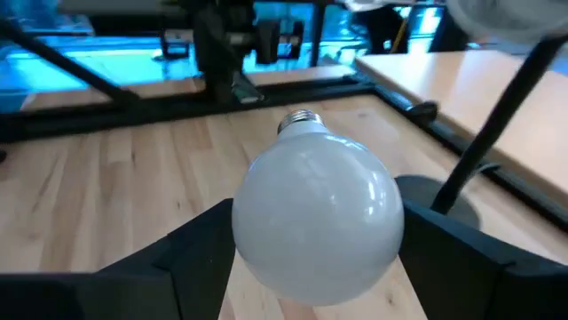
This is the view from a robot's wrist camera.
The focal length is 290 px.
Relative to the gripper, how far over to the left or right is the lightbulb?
0.4 cm left.
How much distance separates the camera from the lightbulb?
Around 8.0 cm.
